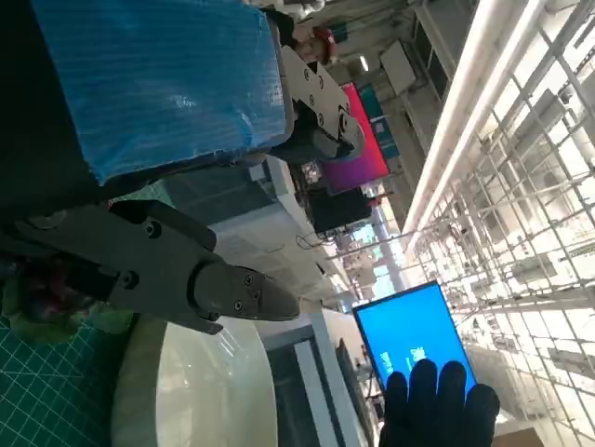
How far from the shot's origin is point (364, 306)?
4.476 ft

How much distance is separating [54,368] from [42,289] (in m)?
0.050

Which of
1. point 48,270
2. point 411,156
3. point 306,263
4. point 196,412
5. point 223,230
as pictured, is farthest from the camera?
point 411,156

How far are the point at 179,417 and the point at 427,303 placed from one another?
3.728 ft

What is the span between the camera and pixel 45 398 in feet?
0.686

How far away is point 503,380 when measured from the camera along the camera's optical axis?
486.6 centimetres

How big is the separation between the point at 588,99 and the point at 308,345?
2781mm

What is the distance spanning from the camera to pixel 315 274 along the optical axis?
3241 millimetres

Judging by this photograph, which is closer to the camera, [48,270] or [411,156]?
[48,270]

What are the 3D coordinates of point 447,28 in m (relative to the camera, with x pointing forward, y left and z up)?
(3.687, -1.546, 2.012)

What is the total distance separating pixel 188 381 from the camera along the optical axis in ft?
1.207

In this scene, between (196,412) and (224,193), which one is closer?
(196,412)

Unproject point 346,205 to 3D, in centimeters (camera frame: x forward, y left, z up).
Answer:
(212.0, -29.0, 11.9)

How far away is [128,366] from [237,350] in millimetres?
207

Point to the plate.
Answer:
(204, 391)

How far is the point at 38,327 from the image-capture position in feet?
0.706

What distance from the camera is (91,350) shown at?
0.842 ft

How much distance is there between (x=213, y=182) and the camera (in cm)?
203.0

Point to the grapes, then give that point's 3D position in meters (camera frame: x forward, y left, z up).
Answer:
[37,284], at (0.213, 0.153, -0.035)
